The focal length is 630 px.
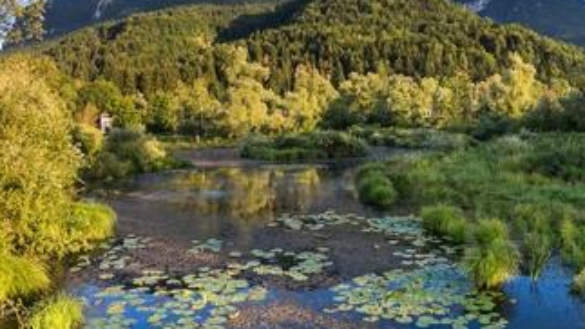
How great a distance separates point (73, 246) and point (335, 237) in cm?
723

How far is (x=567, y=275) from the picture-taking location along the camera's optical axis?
13827mm

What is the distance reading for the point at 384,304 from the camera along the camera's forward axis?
40.3 feet

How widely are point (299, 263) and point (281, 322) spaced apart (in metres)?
4.47

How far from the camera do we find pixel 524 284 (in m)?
13.4

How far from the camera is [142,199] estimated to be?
29.8m

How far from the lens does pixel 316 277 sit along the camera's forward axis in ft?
48.5

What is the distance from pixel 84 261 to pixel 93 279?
1951 millimetres

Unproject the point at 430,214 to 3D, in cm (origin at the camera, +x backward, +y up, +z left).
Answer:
(-1982, -159, -442)

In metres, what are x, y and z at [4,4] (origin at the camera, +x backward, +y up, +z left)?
(-17.07, 3.88, 6.91)

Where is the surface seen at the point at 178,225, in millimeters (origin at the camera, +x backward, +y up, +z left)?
(-22650, -2123, 3830)

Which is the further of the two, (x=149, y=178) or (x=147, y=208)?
(x=149, y=178)

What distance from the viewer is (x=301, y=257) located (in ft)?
55.0

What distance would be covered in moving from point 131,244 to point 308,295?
25.3 feet

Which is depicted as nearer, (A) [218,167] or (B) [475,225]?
(B) [475,225]

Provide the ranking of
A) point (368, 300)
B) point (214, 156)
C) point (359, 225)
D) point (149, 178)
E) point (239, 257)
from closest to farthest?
point (368, 300) → point (239, 257) → point (359, 225) → point (149, 178) → point (214, 156)

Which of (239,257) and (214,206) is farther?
(214,206)

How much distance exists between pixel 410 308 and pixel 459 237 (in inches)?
242

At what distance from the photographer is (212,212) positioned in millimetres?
25283

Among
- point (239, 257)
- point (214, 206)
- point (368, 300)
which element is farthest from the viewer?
point (214, 206)

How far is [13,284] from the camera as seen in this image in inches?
549

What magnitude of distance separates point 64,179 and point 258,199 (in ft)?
43.2

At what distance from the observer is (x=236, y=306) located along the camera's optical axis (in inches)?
503
